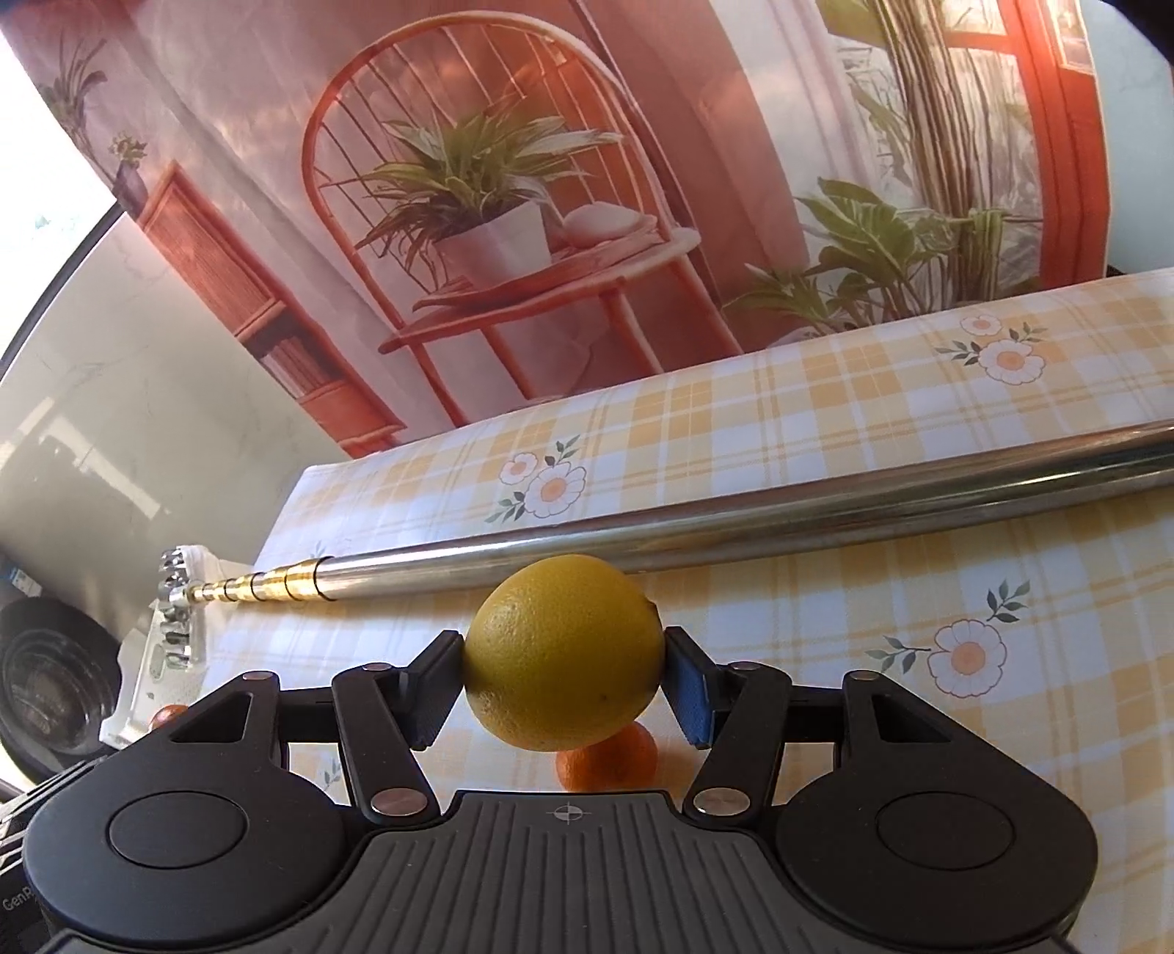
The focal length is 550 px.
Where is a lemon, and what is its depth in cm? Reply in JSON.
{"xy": [564, 647], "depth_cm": 12.0}
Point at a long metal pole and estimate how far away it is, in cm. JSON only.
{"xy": [996, 485], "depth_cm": 15.7}
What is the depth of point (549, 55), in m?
0.379
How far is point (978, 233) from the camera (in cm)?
38.2
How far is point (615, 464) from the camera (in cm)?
30.1
